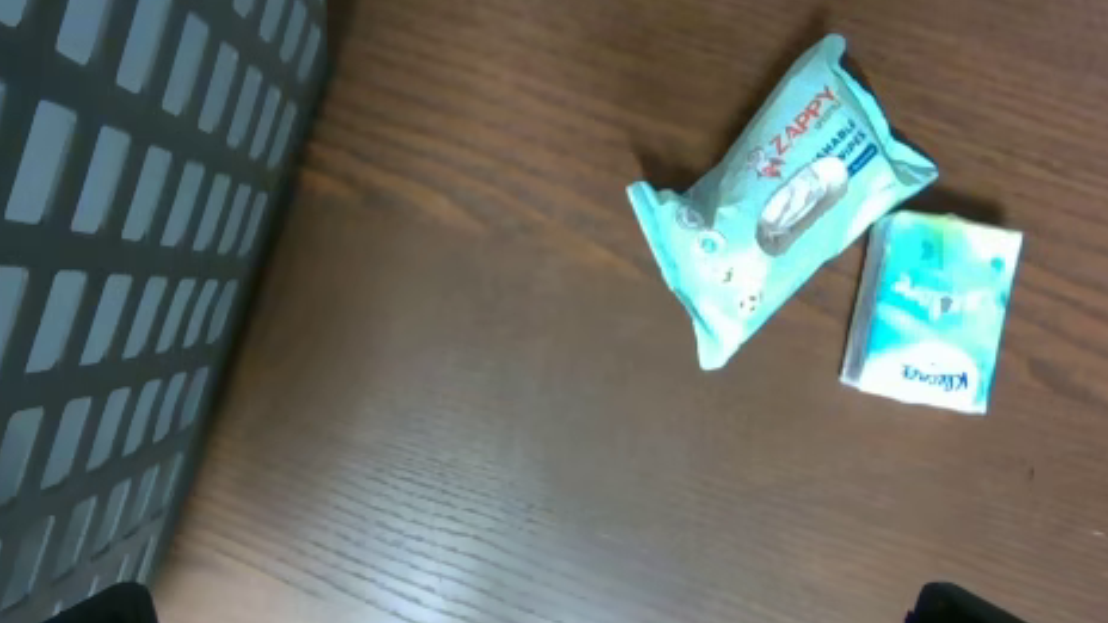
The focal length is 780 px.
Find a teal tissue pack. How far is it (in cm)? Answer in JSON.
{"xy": [939, 266], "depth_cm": 30.3}
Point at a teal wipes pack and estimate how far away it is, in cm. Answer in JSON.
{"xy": [817, 173], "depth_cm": 29.6}
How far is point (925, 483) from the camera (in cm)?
33.4
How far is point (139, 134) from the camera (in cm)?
19.7
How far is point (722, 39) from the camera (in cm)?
33.4
